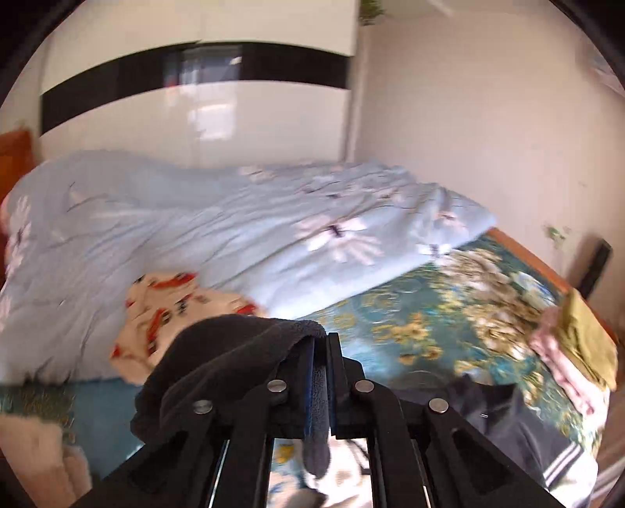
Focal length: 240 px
Question: In terms of distance from the camera, by what margin does the spot at pixel column 401, row 151 exceed the spot at pixel column 318, row 138?
Answer: 76.3 cm.

Question: For this image, determine the depth of the light blue quilt located at column 195, row 235.
Answer: 53.7 cm.

Question: What's the additional depth of the spot at pixel column 231, row 87 compared with the spot at pixel column 192, row 274?
Answer: 59.4 cm.

Question: Between the spot at pixel column 493, row 209 and the spot at pixel column 154, row 266, which is at greater depth?
Answer: The spot at pixel column 493, row 209.

Question: How far from the camera would you say the spot at pixel column 184, row 128 is?
Answer: 104.6 cm.

Question: How far would I have to move to get from the spot at pixel column 154, row 266 to the light blue quilt located at column 195, row 235 in a straight line?
Answer: 14.1 cm.

